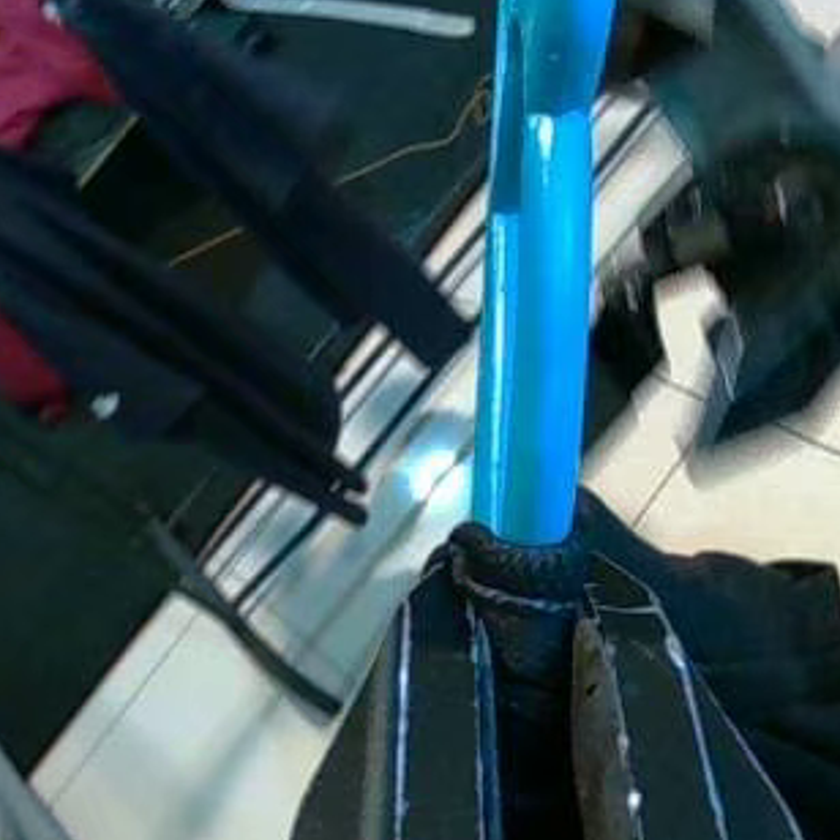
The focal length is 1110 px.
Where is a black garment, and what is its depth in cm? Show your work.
Position in the image: (118, 323)
Edges: (73, 382), (163, 266)
Span in the image = sqrt((163 - 73)^2 + (382 - 266)^2) = 147 px
Real span ≈ 15.0 cm
Depth = focal length * real span / span in the image = 1110 * 15.0 / 147 = 113.3 cm
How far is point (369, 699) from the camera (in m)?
0.08
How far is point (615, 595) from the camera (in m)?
0.09
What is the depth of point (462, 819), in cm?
7.0
